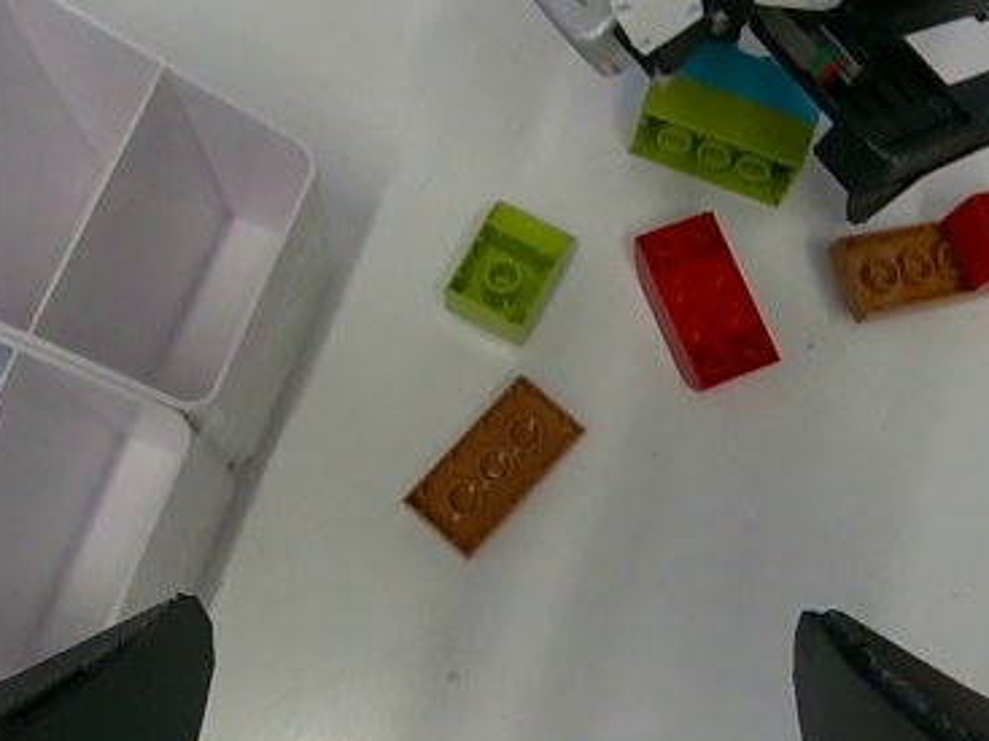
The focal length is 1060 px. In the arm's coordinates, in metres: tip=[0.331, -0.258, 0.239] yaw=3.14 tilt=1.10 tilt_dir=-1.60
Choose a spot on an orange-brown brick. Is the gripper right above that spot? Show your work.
Orange-brown brick: at (887, 268)
Going straight down, the gripper lands at: (495, 693)
Error right in the picture: about 0.146 m
Error up in the picture: about 0.158 m
Picture right, in the arm's axes = (cos(yaw), sin(yaw)) = (cos(3.14), sin(3.14)) = (-1.000, 0.002)
Picture up, in the arm's axes = (-sin(yaw), cos(yaw)) = (-0.002, -1.000)
Move = error right * picture right + error up * picture up = 0.146 * (-1.000, 0.002) + 0.158 * (-0.002, -1.000) = (-0.146, -0.158) m
Target = tip + move = (0.331, -0.258) + (-0.146, -0.158) = (0.185, -0.416) m
Distance to move = sqrt((-0.146)^2 + (-0.158)^2) = 0.215 m
Lined up (within 0.02 m)? 0.215 >= 0.02, so no
